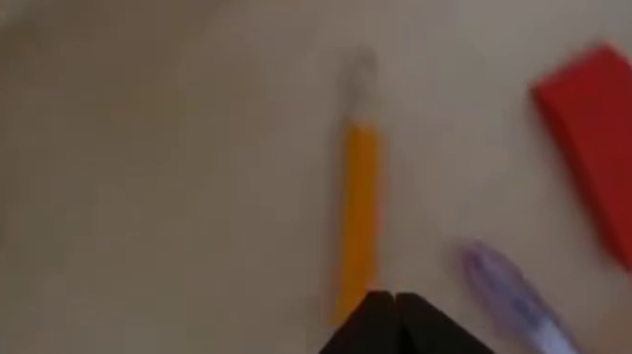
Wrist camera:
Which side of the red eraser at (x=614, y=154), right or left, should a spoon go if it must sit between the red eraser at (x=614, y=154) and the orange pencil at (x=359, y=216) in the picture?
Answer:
Left
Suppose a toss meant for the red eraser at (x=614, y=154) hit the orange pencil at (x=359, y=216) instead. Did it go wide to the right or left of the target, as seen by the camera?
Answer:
Left
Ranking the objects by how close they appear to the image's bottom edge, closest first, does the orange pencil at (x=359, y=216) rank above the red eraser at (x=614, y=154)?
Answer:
Yes
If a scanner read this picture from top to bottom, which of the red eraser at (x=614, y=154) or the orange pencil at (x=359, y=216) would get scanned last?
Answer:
The orange pencil
